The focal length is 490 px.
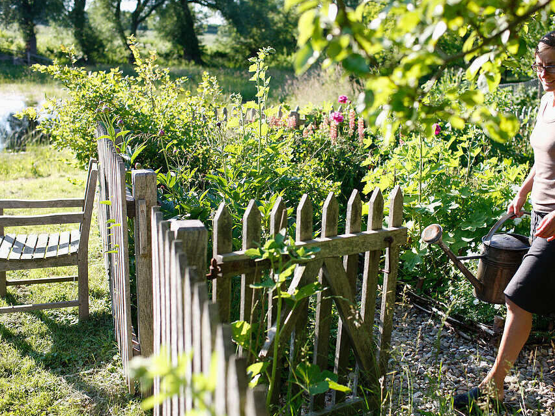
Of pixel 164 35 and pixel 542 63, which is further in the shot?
pixel 164 35

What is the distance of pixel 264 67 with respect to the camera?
137 inches

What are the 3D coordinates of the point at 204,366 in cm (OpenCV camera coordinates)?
(-18, 38, 118)

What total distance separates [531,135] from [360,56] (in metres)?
1.89

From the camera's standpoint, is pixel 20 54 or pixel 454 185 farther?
pixel 20 54

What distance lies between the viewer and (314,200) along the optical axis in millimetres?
3952

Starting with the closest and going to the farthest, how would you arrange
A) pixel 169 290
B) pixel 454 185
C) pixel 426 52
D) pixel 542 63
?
1. pixel 426 52
2. pixel 169 290
3. pixel 542 63
4. pixel 454 185

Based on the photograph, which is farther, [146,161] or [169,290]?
[146,161]

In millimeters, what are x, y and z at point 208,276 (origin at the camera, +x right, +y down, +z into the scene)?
(-279, 277, 1985)

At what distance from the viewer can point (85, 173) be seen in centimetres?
930

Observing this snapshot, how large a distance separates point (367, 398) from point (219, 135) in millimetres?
2312

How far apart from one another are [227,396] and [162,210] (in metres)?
1.80

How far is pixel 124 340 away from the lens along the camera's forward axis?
8.91 ft

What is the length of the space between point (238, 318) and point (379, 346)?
89cm

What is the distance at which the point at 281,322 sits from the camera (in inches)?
85.1

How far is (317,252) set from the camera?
1.98 meters

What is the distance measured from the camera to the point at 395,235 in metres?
2.38

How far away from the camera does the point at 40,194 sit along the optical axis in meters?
7.42

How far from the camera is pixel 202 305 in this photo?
1.22m

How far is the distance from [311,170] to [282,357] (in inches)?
84.0

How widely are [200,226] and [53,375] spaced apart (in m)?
1.83

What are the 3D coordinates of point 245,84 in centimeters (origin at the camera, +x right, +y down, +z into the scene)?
(-160, -629, 2529)

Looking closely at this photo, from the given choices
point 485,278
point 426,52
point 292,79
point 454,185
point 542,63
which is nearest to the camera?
point 426,52
